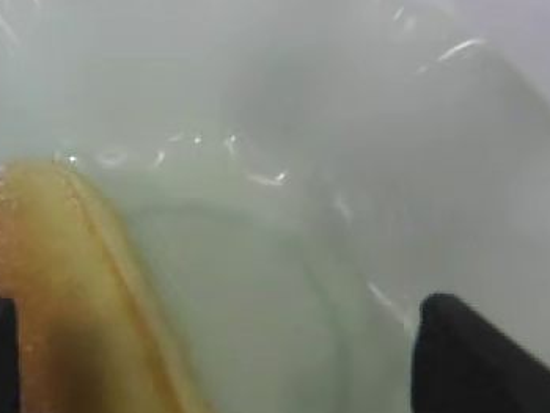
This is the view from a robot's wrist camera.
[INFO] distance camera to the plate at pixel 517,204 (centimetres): 22
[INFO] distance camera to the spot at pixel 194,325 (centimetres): 23
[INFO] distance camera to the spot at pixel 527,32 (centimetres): 30
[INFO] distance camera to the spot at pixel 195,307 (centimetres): 23
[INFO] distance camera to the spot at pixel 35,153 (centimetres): 22
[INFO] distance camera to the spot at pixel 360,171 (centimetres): 24
